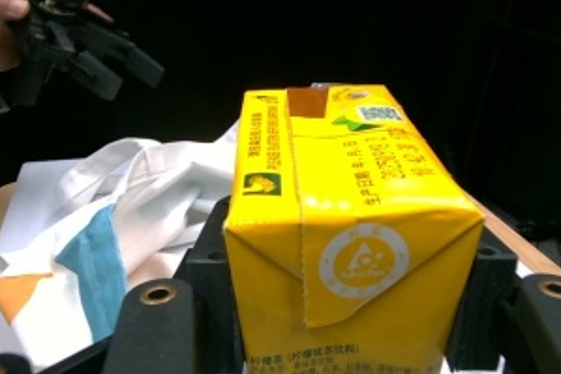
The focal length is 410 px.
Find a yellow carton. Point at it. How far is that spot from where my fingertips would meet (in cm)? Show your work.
Where the fingertips would meet: pixel (331, 217), depth: about 11.2 cm
Yellow carton: pixel (353, 222), depth: about 6.6 cm
Forward = object depth - fingertip depth = 6.6 - 11.2 = -4.6 cm
Right of the fingertips: about 0.0 cm
Down from the fingertips: about -0.2 cm
Straight-line distance = sqrt(forward^2 + right^2 + down^2) = sqrt((-4.6)^2 + 0.0^2 + (-0.2)^2) = 4.6 cm
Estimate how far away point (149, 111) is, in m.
1.257
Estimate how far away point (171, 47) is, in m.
1.182
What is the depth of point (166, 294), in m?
0.071
